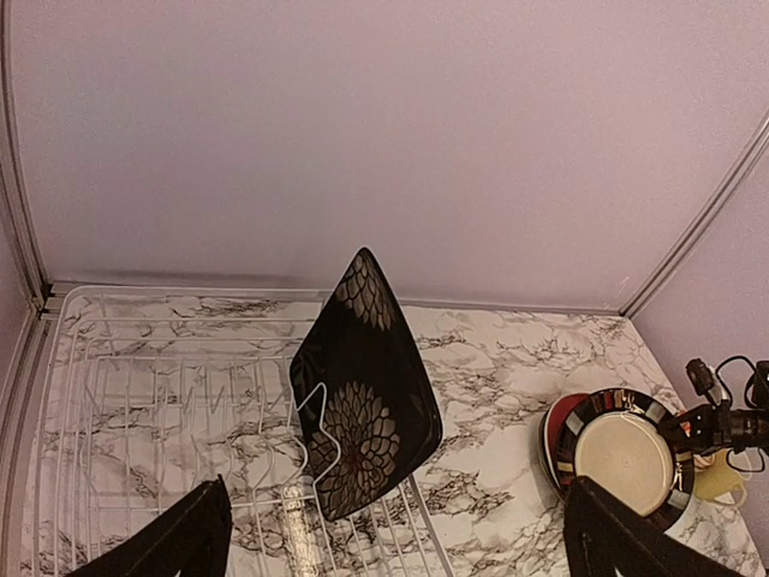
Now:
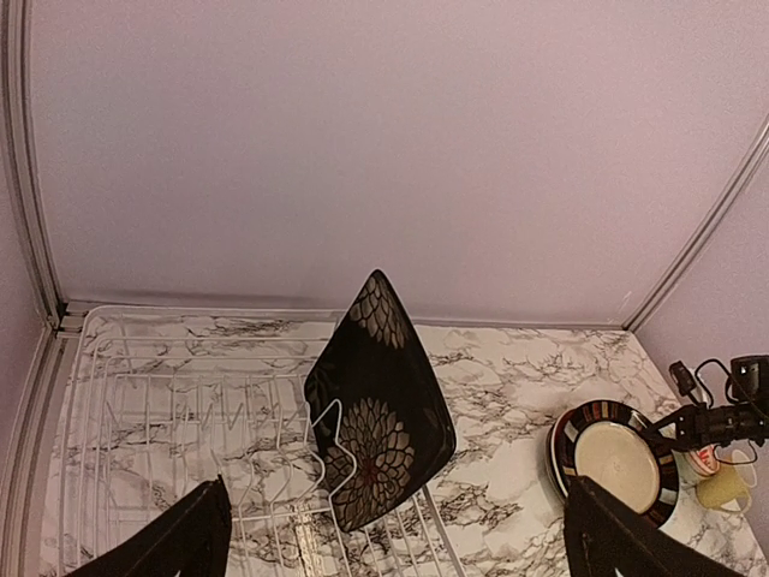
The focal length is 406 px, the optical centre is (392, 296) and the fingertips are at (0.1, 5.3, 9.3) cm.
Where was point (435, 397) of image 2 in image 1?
[422, 383]
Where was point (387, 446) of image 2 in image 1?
[372, 433]
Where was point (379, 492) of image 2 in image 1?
[363, 480]
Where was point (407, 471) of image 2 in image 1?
[393, 460]
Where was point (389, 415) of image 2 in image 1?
[375, 400]
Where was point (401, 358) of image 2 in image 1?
[388, 341]
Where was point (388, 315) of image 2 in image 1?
[375, 295]
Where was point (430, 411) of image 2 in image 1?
[417, 398]
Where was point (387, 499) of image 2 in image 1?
[371, 488]
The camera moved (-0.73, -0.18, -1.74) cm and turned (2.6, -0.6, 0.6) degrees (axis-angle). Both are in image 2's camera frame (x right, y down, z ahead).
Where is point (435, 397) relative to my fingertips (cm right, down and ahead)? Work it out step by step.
In image 1: (422, 383)
Lens distortion: small
With the camera's turn undone = (422, 383) rotated by (-2.6, 0.6, -0.6) degrees = (428, 402)
Shift in x = 428 - 435 = -7 px, too small to triangulate
Depth ≈ 28.1 cm
Right of the camera ≈ 3.1 cm
Down from the camera ≈ 7.2 cm
Offset = (right, down, depth) - fingertips = (3.1, 7.2, 28.1) - (0.1, 5.3, 9.3) = (3.0, 1.9, 18.8) cm
Between the fingers? no
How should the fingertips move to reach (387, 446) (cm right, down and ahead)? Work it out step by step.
In image 1: (372, 433)
Lens distortion: small
With the camera's turn undone = (372, 433) rotated by (-2.6, 0.6, -0.6) degrees = (378, 454)
Shift in x = 378 - 387 = -9 px, too small to triangulate
Depth ≈ 32.1 cm
Right of the camera ≈ -0.4 cm
Down from the camera ≈ 12.4 cm
Offset = (right, down, depth) - fingertips = (-0.4, 12.4, 32.1) - (0.1, 5.3, 9.3) = (-0.5, 7.1, 22.8) cm
Between the fingers? no
